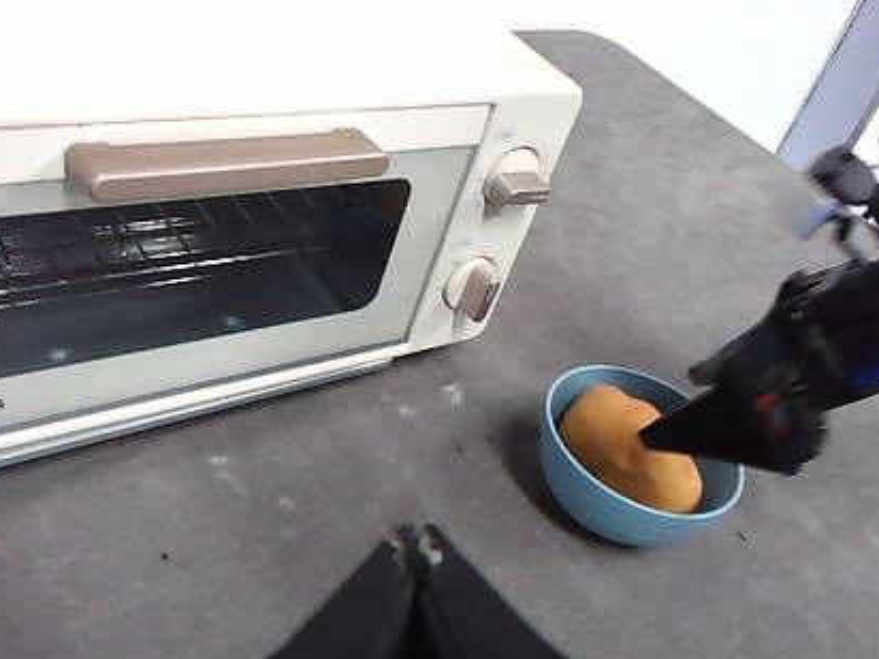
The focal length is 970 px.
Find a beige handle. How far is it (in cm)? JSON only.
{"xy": [122, 173], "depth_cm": 36.3}
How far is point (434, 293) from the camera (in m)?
0.575
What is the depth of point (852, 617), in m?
0.580
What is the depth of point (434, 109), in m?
0.465
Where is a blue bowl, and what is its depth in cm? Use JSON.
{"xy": [604, 510], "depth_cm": 53.2}
